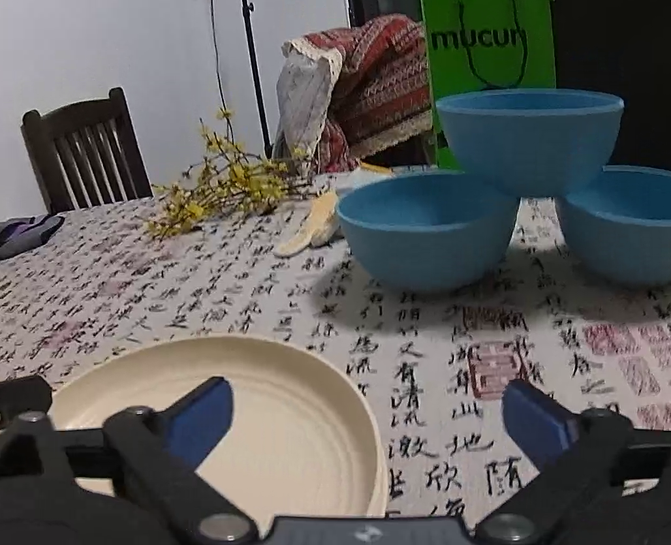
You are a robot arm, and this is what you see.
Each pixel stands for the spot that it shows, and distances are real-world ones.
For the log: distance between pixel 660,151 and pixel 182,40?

1744 mm

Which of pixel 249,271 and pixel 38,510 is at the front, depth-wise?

Pixel 38,510

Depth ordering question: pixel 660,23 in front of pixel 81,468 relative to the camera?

No

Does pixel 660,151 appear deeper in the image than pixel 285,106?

No

